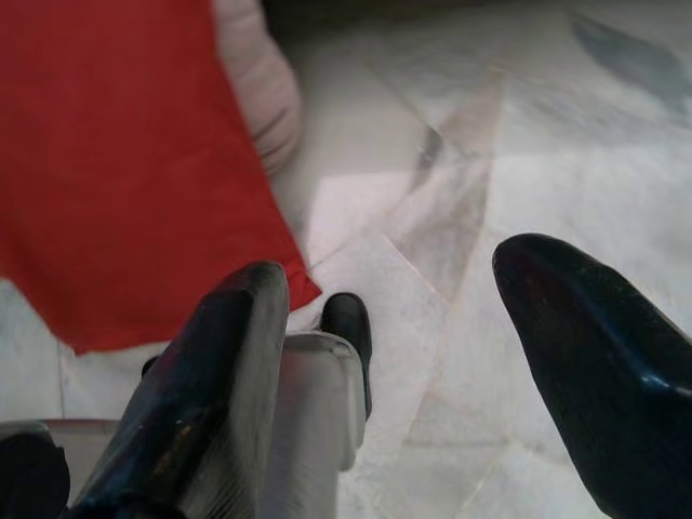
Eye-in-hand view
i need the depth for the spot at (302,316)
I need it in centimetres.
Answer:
Roughly 66.6 centimetres.
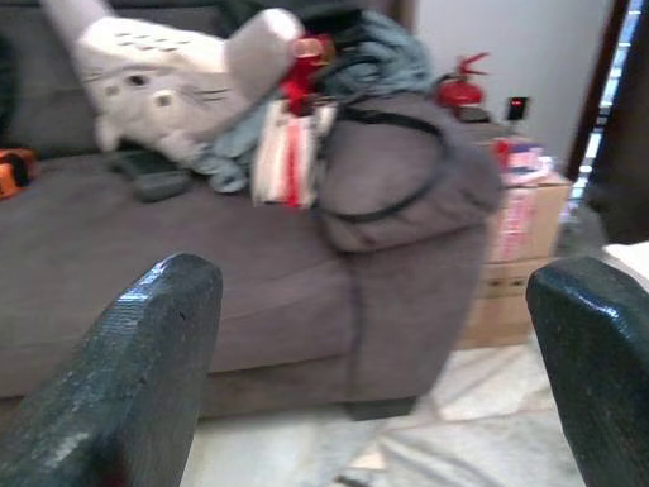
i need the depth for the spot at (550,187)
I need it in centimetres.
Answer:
Roughly 104.5 centimetres.
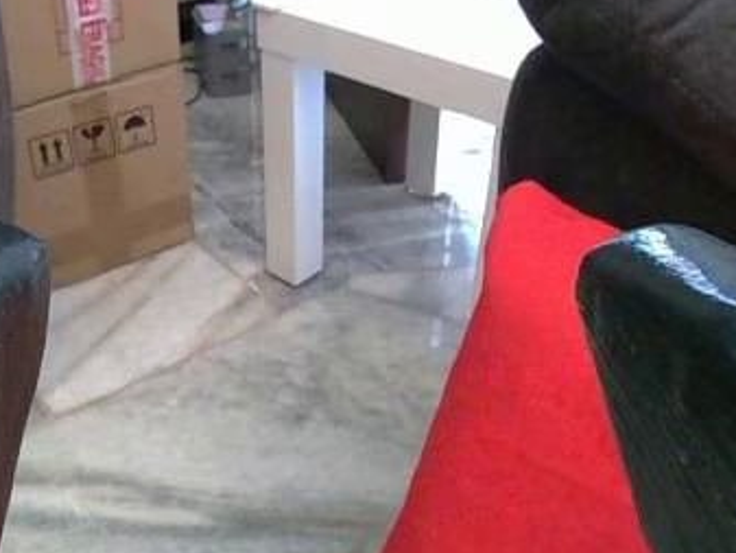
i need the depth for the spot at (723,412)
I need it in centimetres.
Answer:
Roughly 7.7 centimetres.
